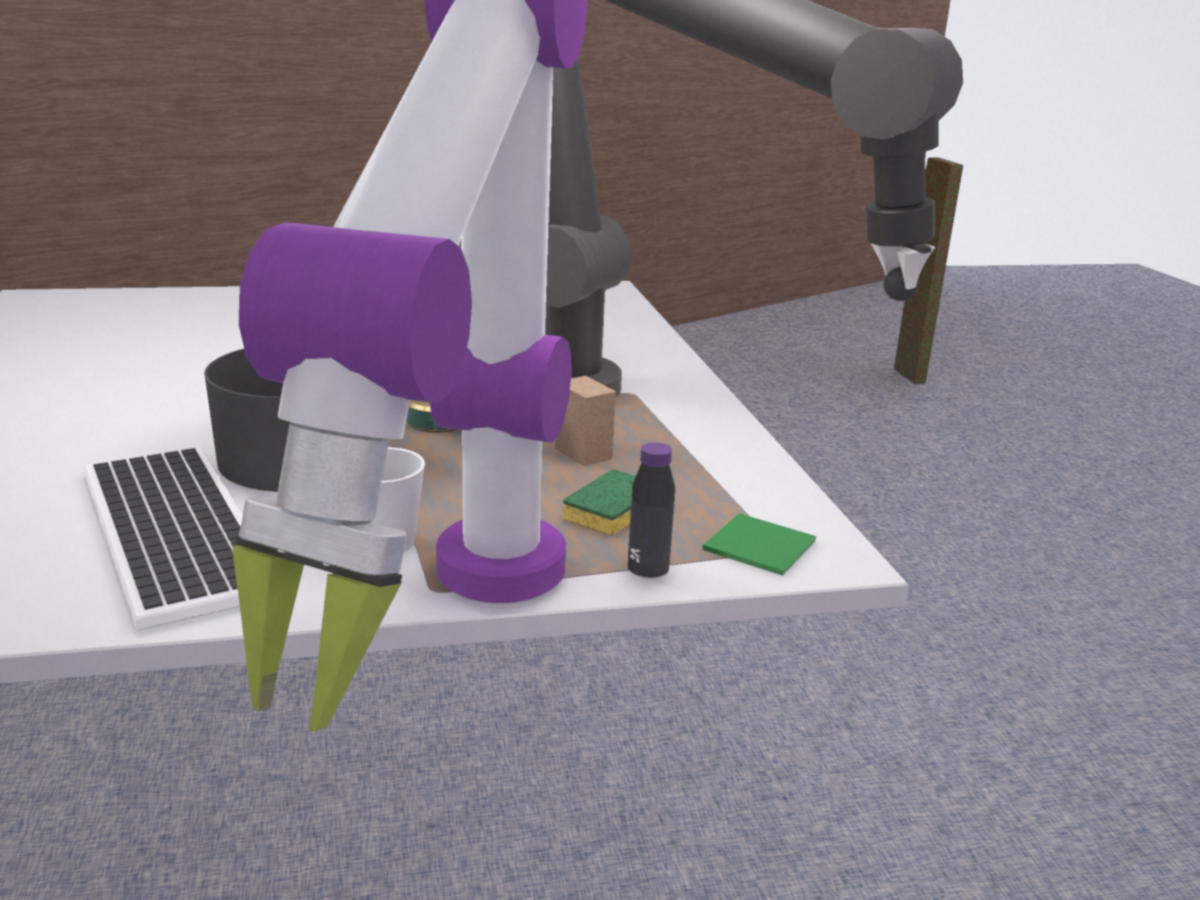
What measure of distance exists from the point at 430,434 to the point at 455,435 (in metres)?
0.03

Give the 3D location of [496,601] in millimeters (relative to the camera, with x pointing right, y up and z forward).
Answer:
(-97, -142, 993)

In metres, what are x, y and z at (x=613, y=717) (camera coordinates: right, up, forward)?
(0.029, -0.573, 2.274)

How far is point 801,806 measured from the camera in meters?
2.05

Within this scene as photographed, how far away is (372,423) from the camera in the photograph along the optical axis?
61.2 centimetres

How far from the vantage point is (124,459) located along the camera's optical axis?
1218 mm

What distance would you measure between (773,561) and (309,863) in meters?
1.21

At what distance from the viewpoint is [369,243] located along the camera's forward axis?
0.60 metres

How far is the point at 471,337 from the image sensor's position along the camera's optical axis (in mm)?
930

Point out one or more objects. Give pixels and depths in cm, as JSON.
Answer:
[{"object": "keyboard", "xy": [168, 533], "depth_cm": 106.4}, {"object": "bottle", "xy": [652, 513], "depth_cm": 102.4}]

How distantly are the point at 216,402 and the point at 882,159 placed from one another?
78.0 centimetres

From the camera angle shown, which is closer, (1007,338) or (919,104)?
(919,104)

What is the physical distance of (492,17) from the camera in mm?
775

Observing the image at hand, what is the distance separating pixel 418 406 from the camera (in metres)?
1.36

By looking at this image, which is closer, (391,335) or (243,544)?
(391,335)

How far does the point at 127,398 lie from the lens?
1.44 metres

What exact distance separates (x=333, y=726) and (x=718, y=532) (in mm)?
1362

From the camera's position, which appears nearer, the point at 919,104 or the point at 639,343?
the point at 919,104
